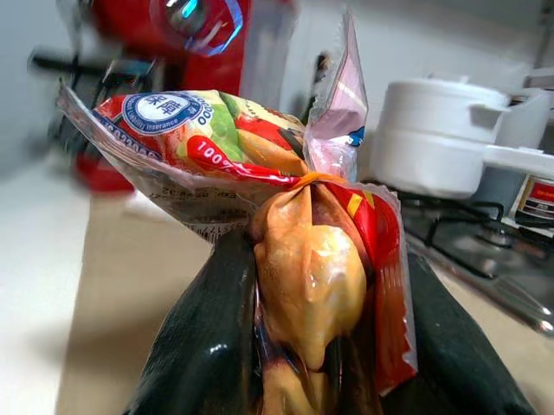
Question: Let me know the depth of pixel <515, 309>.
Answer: It's 30.3 cm away.

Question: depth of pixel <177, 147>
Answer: Around 9.2 cm.

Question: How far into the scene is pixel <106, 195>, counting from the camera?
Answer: Close to 40.2 cm.

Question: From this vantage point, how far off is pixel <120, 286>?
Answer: I'd say 24.1 cm.

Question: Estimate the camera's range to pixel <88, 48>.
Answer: It's 41.4 cm away.

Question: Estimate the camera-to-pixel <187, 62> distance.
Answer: Around 39.6 cm.

